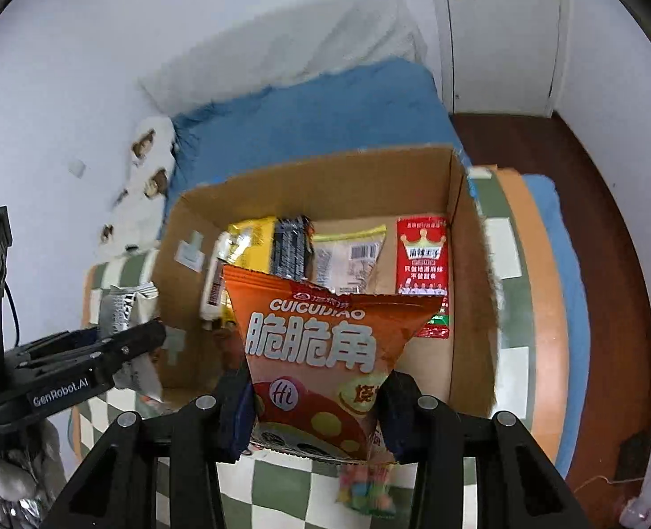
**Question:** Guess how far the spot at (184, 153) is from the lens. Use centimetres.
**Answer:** 127.9

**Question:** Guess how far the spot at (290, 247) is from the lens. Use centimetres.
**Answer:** 33.3

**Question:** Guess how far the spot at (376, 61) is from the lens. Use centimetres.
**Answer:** 130.0

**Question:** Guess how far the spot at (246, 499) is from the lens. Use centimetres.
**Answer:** 26.4

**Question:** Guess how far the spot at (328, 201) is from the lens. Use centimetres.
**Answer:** 33.3

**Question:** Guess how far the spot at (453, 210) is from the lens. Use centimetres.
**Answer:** 28.1

